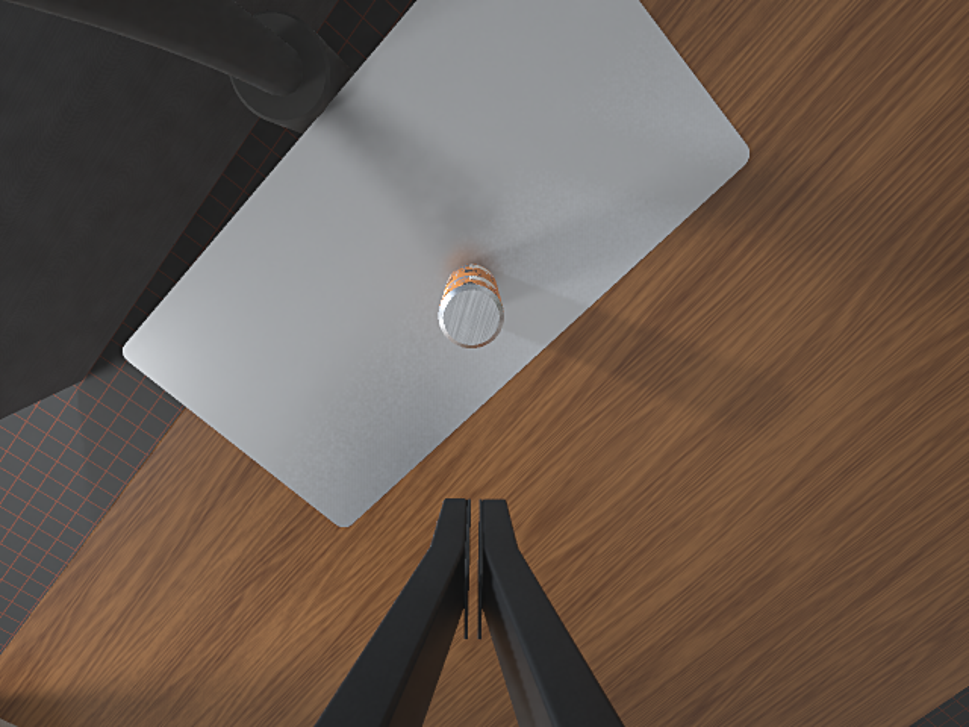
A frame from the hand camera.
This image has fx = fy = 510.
To aim at the can, where should the TCP go, across and up or down? Roughly is fine.
Answer:
left: 1 centimetre; up: 1 centimetre
gripper pushed 50 centimetres where it points... still short of the can?
A: Yes B: No
Answer:
B
In this wrist-cam shot, is the spot at <373, 226> on the left or the right side of the fingers?
A: right B: left
Answer:
B
How far is the spot at <586, 361> from the end of the gripper fingers?
A: 44 centimetres B: 74 centimetres C: 26 centimetres
Answer:
A
The spot at <394, 367> right of the gripper?
A: No B: Yes
Answer:
A
90 centimetres forward along the gripper axis — would that still leave it short of the spot at <373, 226>?
A: No B: Yes
Answer:
A
